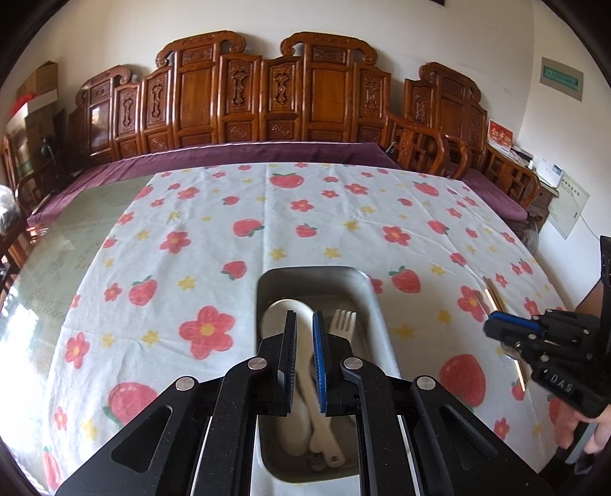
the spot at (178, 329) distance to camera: 25 centimeters.
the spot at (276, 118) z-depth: 105 centimeters.
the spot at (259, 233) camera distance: 38 centimeters.
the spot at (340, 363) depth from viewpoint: 8 centimeters.
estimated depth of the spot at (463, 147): 70 centimeters.
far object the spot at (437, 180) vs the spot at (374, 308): The spot at (437, 180).
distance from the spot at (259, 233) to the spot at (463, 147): 86 centimeters.
